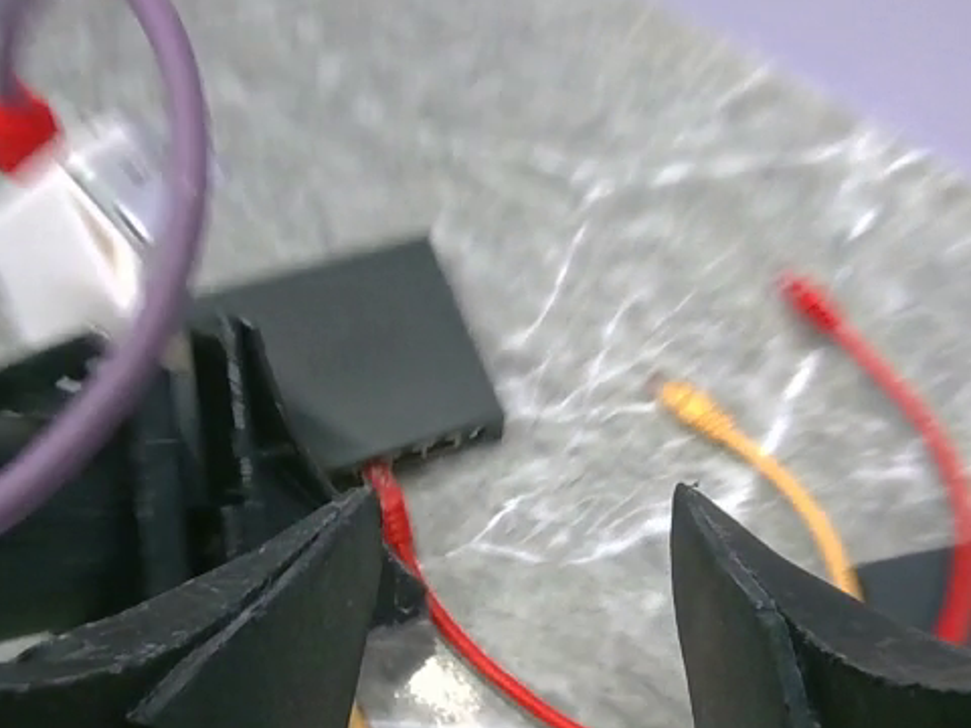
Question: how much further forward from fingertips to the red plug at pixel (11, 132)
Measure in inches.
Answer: 4.3 in

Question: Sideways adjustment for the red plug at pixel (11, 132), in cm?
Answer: left: 13.9 cm

